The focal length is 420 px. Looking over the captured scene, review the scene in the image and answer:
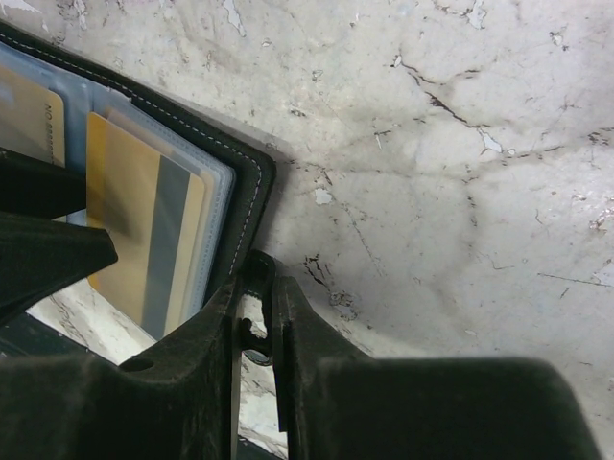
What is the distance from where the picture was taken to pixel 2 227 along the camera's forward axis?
0.370ft

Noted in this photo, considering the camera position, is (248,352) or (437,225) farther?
(248,352)

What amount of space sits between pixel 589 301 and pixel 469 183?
1.91 inches

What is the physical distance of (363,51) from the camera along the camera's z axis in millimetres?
111

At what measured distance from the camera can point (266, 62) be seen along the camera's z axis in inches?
4.74

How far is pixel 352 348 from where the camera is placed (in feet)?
0.27

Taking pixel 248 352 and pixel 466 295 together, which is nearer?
pixel 466 295

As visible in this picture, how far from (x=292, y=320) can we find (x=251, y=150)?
0.191 feet

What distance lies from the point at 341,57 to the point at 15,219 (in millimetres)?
106

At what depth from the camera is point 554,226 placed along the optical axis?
0.380 ft

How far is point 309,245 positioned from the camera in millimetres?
145

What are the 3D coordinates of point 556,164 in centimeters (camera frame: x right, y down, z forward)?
(6.3, -1.7, 10.9)

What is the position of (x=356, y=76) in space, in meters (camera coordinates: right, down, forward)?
(0.013, -0.042, 0.114)

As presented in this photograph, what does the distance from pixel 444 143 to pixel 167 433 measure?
0.321 ft

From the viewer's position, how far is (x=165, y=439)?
4.8 centimetres

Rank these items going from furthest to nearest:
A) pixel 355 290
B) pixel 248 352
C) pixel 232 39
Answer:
pixel 248 352 → pixel 355 290 → pixel 232 39

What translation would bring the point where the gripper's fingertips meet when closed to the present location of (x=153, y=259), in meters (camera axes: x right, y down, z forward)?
(-0.043, -0.008, 0.008)

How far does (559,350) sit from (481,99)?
3.24 inches

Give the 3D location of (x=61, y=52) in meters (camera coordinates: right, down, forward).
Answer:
(-0.087, -0.063, 0.141)

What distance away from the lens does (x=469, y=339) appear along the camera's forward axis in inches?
5.57

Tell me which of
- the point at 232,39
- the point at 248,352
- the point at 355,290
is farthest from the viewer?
the point at 248,352

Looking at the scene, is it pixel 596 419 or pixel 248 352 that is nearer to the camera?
pixel 596 419

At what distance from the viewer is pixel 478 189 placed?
118 mm

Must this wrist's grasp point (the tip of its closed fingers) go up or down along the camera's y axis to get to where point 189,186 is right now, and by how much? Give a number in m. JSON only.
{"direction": "up", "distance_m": 0.034}

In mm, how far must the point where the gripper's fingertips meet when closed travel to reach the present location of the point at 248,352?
50

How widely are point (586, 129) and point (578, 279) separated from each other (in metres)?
0.04

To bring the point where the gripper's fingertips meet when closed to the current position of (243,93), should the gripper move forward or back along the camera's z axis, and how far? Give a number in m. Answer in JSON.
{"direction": "back", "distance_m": 0.021}
